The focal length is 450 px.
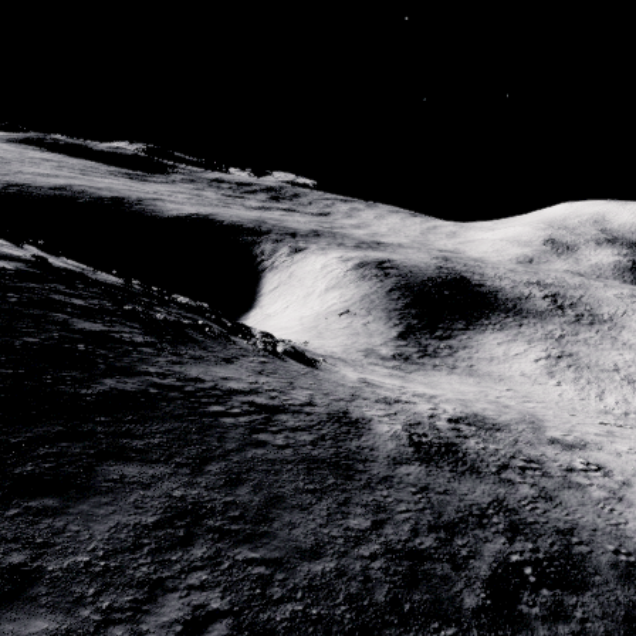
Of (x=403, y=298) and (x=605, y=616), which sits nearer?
(x=605, y=616)

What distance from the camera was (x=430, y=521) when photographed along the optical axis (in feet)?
43.7

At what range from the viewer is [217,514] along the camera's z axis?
35.3ft

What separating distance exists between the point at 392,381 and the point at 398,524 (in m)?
22.1

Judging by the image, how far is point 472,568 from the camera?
1184 centimetres

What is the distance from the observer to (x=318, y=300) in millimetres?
76755

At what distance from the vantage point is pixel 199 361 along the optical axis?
62.3 ft

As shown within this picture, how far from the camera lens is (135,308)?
22.5 meters

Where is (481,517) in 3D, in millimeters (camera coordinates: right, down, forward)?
(5425, 6635, 14389)

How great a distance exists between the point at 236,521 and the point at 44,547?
381cm

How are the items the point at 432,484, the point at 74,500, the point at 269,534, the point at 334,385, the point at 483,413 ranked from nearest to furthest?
the point at 74,500 → the point at 269,534 → the point at 432,484 → the point at 334,385 → the point at 483,413

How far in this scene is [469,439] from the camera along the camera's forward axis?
21.0m

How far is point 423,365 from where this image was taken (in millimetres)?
51637

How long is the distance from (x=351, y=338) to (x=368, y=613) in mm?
48948

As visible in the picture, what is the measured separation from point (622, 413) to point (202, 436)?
43.6 metres

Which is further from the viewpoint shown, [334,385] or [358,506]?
[334,385]

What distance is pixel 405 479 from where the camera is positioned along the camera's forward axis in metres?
15.2

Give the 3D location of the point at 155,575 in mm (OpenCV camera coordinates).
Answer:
(-3046, 4924, 8722)

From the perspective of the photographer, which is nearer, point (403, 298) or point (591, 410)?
point (591, 410)

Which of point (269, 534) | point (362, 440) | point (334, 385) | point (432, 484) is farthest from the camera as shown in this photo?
point (334, 385)

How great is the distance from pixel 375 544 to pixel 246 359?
1198 cm

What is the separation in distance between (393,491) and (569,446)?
49.5ft

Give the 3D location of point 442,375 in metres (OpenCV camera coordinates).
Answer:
(13.79, 6.56, 48.90)
